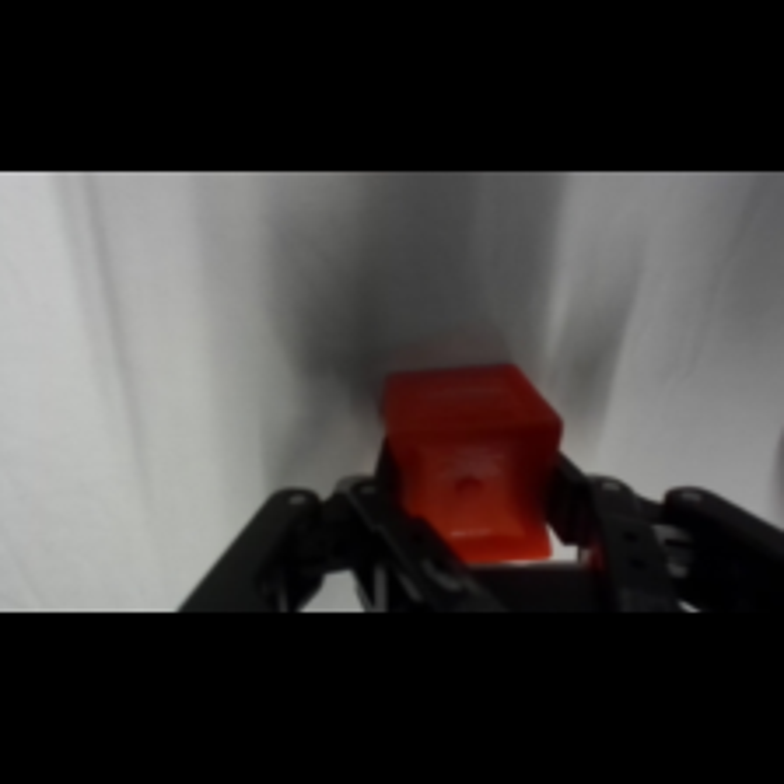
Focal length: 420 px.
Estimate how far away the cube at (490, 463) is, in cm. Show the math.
Actual size ≈ 4.7 cm
Edge pixels: (397, 463), (551, 463)
Size in pixels = 551 − 397 = 154 px
Depth = focal length × actual size ÷ size in pixels = 420 × 4.7 ÷ 154 = 12.8 cm
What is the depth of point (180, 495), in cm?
19.9
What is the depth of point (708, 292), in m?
0.160
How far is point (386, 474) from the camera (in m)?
0.125
